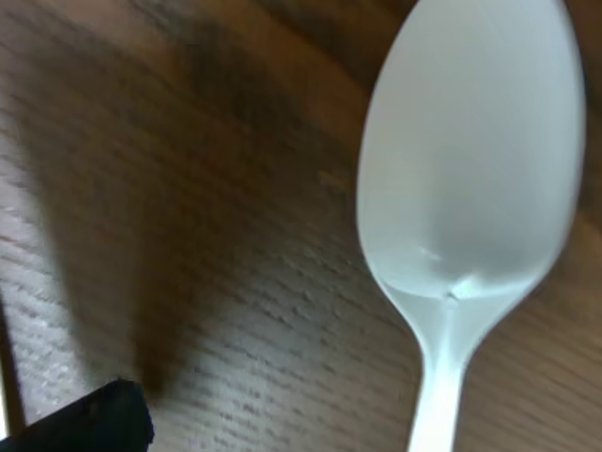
The lateral move that lines the hand up with the white handle near column 428, row 451 is 0.5 inches to the right.
Looking through the wrist camera, the vertical separation between the gripper's forward line and the spoon near column 474, row 138 is 1.9 inches up.
Measured left/right from the fingertips, the spoon near column 474, row 138 sits 0.7 inches to the right.
The spoon near column 474, row 138 lies ahead of the gripper tips, along the gripper axis, by 0.5 inches.
To bring the jaws onto the white handle near column 428, row 451 vertically in the wrist view, the gripper should travel 1.0 inches down.
